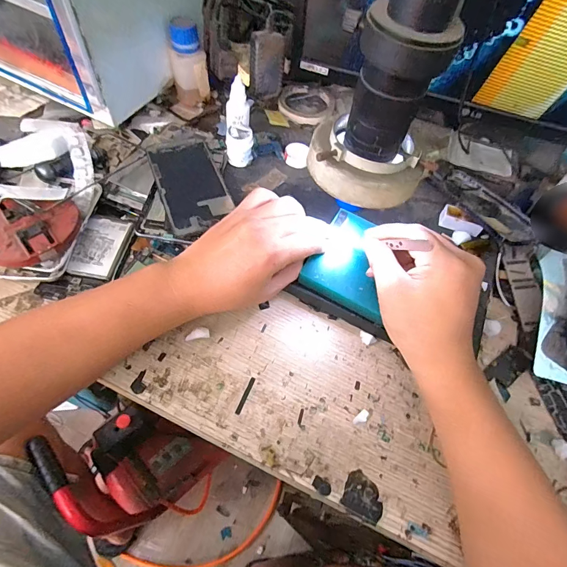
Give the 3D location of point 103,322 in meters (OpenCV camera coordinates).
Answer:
(-0.149, 0.032, 0.296)

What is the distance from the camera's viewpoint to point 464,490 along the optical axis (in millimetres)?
264

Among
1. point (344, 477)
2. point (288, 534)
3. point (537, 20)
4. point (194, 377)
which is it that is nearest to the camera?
point (344, 477)

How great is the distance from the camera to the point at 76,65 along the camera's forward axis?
395 mm

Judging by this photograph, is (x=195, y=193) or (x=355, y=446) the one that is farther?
(x=195, y=193)

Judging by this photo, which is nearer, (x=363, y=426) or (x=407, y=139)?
(x=407, y=139)

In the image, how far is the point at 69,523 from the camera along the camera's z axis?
0.48 meters

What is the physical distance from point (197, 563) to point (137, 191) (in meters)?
0.88

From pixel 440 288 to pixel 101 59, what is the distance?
44.4cm

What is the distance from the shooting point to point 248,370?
34.6 centimetres

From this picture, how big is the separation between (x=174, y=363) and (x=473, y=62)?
1.569ft

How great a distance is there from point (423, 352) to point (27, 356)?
1.004ft

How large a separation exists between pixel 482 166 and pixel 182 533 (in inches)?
39.69

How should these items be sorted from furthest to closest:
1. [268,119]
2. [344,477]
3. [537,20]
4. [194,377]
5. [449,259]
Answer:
1. [268,119]
2. [537,20]
3. [194,377]
4. [344,477]
5. [449,259]

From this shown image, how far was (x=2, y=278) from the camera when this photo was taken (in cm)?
36.2

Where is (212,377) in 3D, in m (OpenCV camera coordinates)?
(-0.067, 0.089, 0.339)

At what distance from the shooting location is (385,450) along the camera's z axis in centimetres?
32.0

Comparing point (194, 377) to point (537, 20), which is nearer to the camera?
point (194, 377)

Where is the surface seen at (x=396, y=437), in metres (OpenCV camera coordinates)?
(0.104, 0.141, 0.328)

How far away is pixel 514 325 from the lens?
1.304 ft

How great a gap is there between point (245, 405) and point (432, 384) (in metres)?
0.16

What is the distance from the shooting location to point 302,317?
1.258ft

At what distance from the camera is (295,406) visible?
1.094 feet
